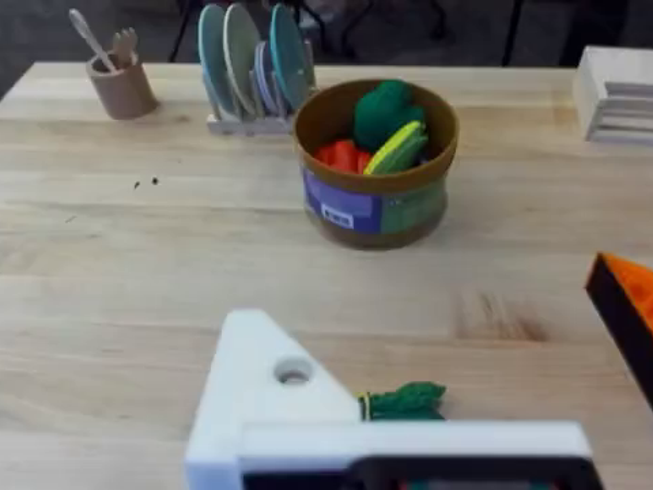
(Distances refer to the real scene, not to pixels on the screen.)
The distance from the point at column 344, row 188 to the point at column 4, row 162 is 41.6 centimeters.
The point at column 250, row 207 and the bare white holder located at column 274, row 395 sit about 41.0 centimeters from each other.
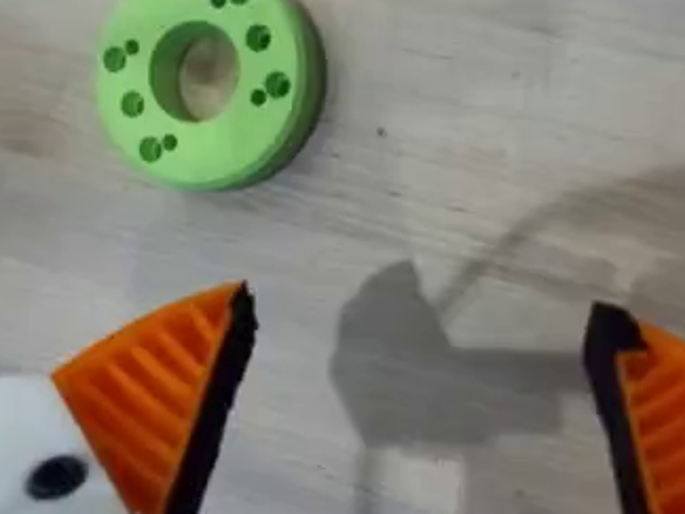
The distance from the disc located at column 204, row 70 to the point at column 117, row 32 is 3.5 centimeters.
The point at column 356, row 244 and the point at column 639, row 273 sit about 10.6 centimeters from each other.
